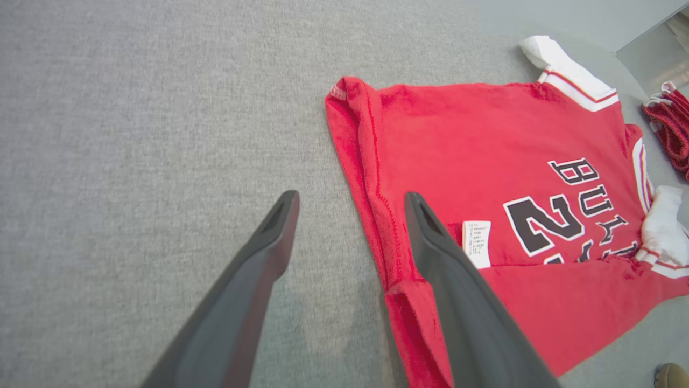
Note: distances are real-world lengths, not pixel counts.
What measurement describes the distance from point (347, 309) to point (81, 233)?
0.141m

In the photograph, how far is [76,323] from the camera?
10.9 cm

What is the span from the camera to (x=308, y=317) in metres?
0.141

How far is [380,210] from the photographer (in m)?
0.160

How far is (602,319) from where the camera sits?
0.195 m

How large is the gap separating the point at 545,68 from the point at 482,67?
0.286 ft

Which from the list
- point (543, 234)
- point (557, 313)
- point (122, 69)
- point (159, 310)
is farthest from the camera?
point (543, 234)

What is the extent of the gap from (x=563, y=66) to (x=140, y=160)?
0.406 meters

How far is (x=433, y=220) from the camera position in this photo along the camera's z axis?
0.086 m

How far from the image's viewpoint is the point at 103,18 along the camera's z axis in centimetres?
16.2

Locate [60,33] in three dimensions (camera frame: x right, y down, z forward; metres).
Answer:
(-0.178, -0.094, 0.150)

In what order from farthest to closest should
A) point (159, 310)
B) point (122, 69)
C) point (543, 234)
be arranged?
point (543, 234), point (122, 69), point (159, 310)

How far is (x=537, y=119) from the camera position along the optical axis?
0.865 ft

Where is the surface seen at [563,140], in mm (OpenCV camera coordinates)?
(229, -46, 268)

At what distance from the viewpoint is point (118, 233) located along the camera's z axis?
0.125m

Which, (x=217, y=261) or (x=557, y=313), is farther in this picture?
(x=557, y=313)

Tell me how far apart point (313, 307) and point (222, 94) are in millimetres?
143

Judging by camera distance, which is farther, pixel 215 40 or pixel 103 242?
pixel 215 40

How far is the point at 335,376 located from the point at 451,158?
0.551ft

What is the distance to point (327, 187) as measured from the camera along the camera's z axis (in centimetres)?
16.7

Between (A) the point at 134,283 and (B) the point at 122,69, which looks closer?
(A) the point at 134,283

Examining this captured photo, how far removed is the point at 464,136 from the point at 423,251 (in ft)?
0.558

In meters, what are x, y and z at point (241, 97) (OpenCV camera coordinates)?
(-0.068, -0.057, 0.170)
